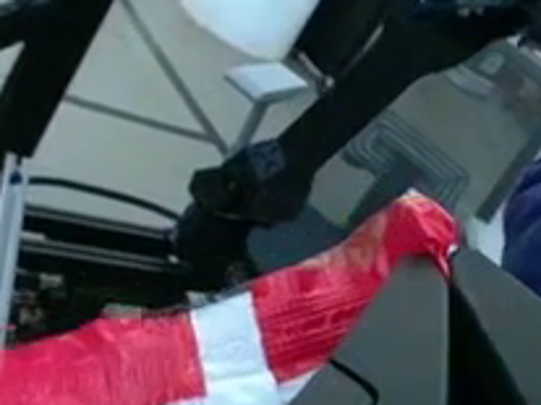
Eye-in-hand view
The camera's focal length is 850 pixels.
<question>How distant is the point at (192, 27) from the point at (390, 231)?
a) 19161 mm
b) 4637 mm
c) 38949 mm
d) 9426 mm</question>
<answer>b</answer>
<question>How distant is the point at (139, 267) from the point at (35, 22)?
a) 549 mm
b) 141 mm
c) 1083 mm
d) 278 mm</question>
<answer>d</answer>
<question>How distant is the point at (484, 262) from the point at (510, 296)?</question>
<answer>11 mm</answer>
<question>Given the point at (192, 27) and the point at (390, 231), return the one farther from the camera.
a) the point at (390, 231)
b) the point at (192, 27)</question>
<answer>b</answer>
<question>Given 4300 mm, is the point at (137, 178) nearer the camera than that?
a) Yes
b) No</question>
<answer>a</answer>
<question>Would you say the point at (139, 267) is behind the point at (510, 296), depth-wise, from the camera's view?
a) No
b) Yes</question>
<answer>b</answer>
